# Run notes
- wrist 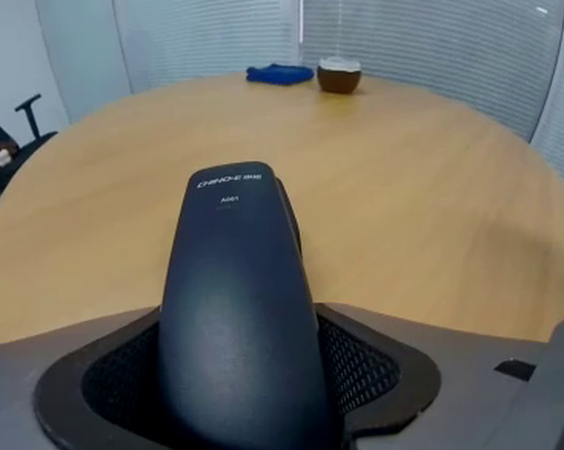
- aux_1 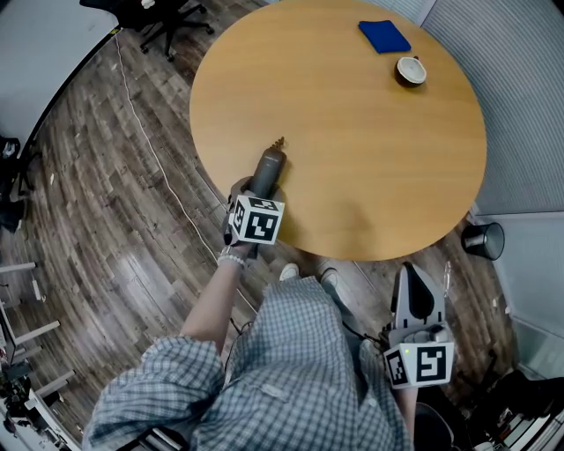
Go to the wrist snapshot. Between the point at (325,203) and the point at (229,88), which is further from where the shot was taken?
That's the point at (229,88).
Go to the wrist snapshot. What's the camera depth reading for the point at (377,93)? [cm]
Its depth is about 49.2 cm.
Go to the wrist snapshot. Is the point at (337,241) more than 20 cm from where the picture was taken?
no
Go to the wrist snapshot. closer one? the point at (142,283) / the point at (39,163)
The point at (142,283) is closer.
